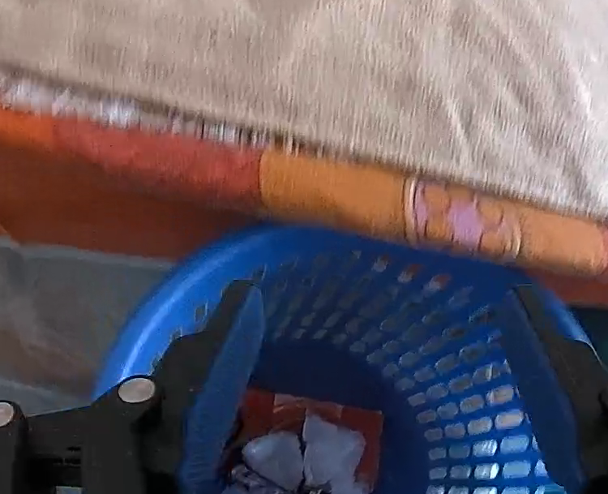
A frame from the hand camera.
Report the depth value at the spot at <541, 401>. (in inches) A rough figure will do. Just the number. 3
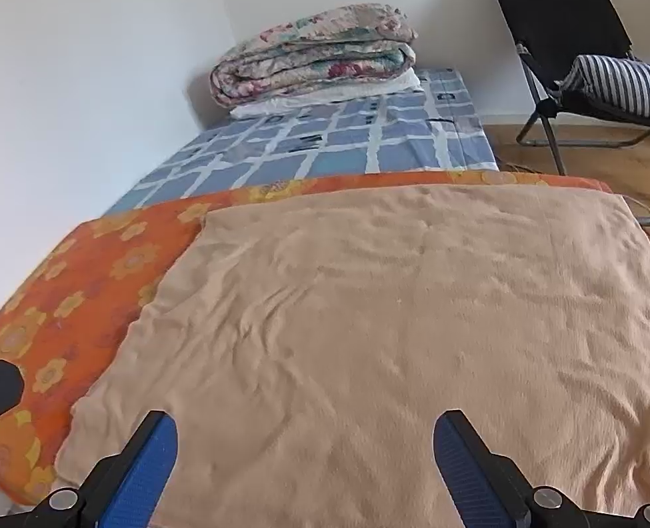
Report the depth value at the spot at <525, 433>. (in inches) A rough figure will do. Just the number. 11
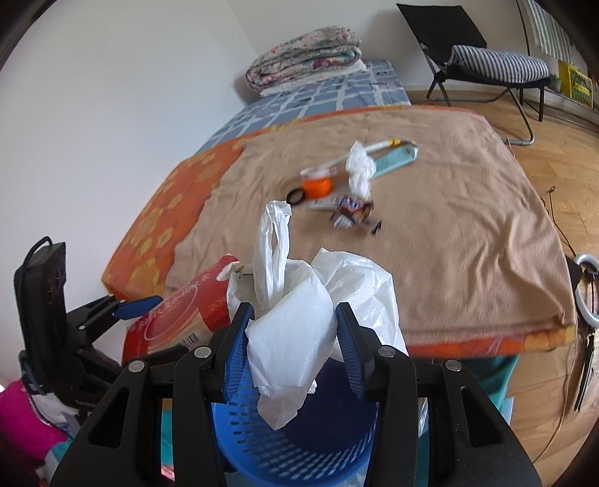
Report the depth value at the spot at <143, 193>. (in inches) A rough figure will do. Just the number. 32
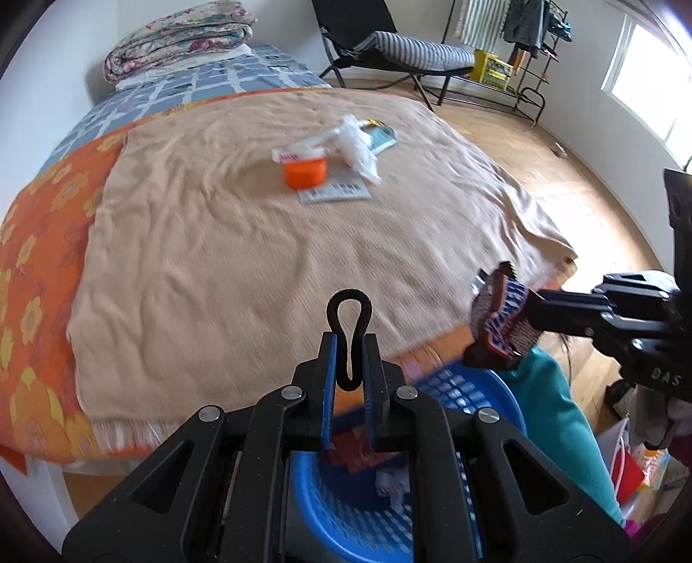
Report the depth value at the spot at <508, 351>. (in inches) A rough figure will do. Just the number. 5
